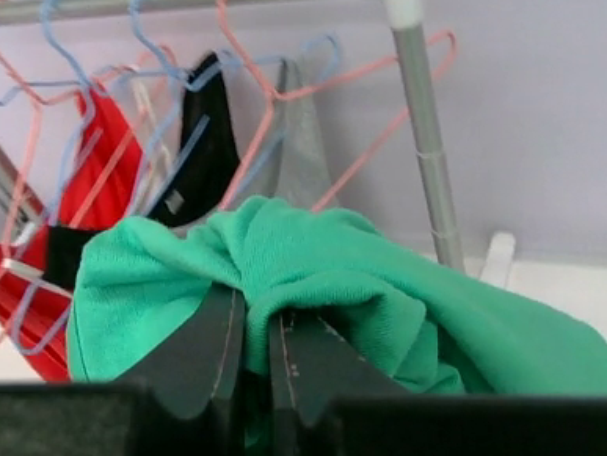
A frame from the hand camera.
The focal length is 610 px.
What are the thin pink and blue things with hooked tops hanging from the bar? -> They are clothes hangers.
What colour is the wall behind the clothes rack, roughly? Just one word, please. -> White
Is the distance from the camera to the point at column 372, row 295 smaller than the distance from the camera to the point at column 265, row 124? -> yes
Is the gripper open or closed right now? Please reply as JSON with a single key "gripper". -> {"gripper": "closed"}
